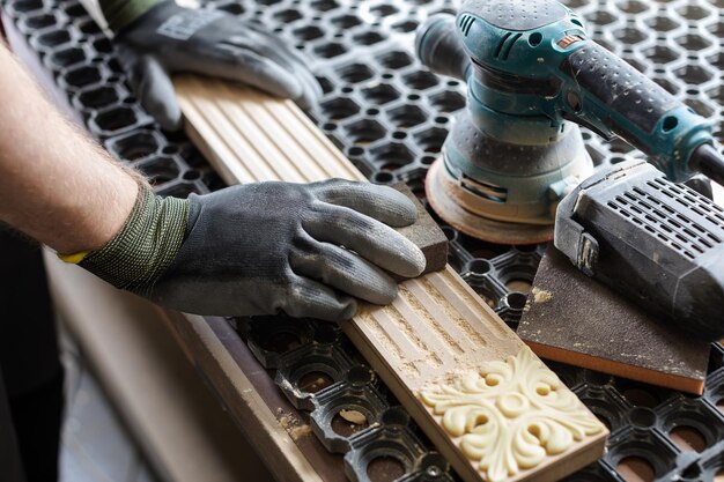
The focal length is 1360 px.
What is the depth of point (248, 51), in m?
1.064
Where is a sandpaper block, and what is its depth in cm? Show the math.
Position in the image: (606, 331)
Opposite edges: (530, 296), (703, 377)
Size in pixels = √((703 − 530)² + (377 − 296)²) = 191 px
Actual size ≈ 11.8 cm
Distance = focal length × actual size / size in pixels = 1360 × 11.8 / 191 = 84.0 cm
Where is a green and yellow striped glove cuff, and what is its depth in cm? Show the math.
Position in the image: (141, 244)
Opposite edges: (109, 282), (182, 199)
Size in pixels = √((182 − 109)² + (282 − 199)²) = 111 px
Actual size ≈ 7.1 cm
Distance = focal length × actual size / size in pixels = 1360 × 7.1 / 111 = 87.0 cm
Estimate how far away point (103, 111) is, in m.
1.077
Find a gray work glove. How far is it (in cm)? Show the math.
Position in the image: (265, 249)
Opposite edges: (80, 262), (413, 244)
Size in pixels = √((413 − 80)² + (262 − 244)²) = 333 px
Actual size ≈ 21.4 cm
Distance = focal length × actual size / size in pixels = 1360 × 21.4 / 333 = 87.4 cm
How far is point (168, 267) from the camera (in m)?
0.885
